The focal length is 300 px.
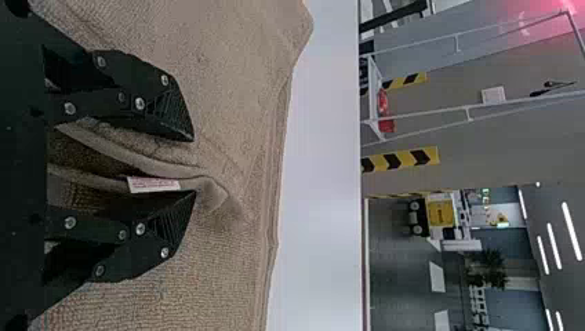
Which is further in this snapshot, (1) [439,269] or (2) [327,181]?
(1) [439,269]

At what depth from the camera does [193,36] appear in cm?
23.0

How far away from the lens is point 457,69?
210.3cm

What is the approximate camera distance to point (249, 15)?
284 mm

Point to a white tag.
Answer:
(152, 185)

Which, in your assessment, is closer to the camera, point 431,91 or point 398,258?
point 431,91

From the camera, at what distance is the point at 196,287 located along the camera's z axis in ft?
0.671

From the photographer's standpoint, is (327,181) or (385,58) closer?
(327,181)

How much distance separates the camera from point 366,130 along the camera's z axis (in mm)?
2264

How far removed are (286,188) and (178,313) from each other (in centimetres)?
16.1

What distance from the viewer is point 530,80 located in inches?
71.71

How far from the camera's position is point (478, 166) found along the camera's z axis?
2.040 m

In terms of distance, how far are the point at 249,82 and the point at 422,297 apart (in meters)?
5.578

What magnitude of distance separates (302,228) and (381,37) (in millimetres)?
2625

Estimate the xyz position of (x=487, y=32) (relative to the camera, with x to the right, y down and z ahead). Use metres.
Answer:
(1.244, -0.861, 1.935)

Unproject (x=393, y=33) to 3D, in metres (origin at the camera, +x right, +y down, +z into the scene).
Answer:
(0.821, -1.106, 2.524)

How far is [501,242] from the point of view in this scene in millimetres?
11114

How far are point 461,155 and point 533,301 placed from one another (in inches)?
491.91
